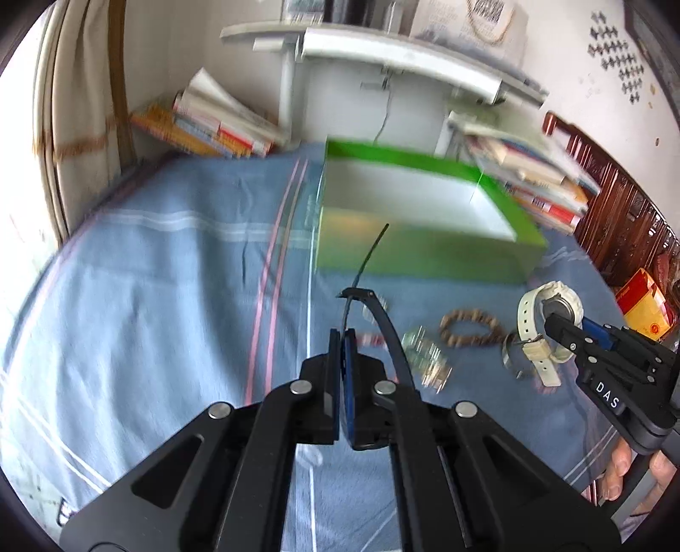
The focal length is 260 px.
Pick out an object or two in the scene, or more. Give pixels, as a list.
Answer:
- brown wooden bead bracelet (472, 335)

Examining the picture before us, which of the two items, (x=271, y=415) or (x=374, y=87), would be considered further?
(x=374, y=87)

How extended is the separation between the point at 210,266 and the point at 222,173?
8.65 inches

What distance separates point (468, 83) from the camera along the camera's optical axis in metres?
0.230

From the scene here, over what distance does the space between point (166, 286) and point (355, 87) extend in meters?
0.526

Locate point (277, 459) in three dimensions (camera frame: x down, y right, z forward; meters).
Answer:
(0.043, -0.014, 0.046)

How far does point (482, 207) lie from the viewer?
390 mm

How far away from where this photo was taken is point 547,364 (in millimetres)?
134

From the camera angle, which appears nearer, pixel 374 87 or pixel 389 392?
pixel 389 392

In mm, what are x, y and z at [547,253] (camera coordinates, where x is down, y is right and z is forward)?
(-29, 370, 356)

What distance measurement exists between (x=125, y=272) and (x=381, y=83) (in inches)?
22.84

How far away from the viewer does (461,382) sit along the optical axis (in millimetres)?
198

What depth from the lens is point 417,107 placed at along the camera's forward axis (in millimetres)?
500

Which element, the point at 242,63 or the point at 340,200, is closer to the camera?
the point at 340,200

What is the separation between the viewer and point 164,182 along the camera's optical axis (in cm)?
35.9

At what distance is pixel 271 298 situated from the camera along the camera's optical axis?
0.777ft

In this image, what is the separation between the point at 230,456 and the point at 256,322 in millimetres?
170

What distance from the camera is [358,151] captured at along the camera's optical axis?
14.35 inches
